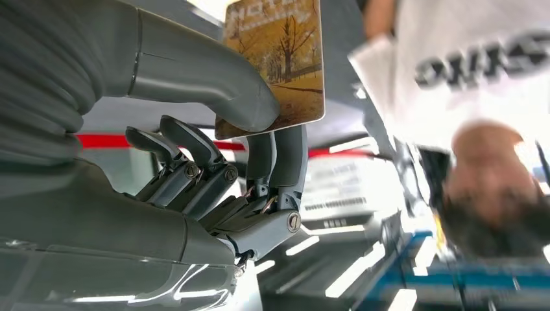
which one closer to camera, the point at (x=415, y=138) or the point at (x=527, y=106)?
the point at (x=527, y=106)
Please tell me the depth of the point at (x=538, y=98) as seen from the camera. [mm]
~607 mm
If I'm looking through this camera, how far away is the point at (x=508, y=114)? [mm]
~642 mm
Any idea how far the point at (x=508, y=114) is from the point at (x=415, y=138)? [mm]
~219 mm
